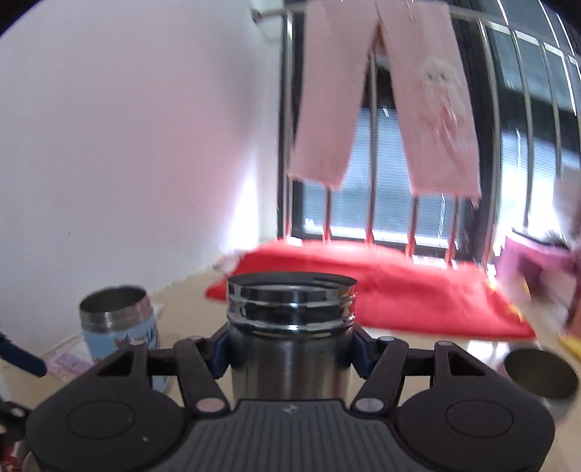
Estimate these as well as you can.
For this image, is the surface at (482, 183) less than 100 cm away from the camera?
yep

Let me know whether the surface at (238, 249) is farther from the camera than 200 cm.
nope

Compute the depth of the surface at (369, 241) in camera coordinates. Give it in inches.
31.7 in.

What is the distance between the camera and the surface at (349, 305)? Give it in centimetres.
Roughly 10.6 cm.

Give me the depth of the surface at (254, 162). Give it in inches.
34.9 in.

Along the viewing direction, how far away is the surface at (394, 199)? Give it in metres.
Estimated at 0.781 m.

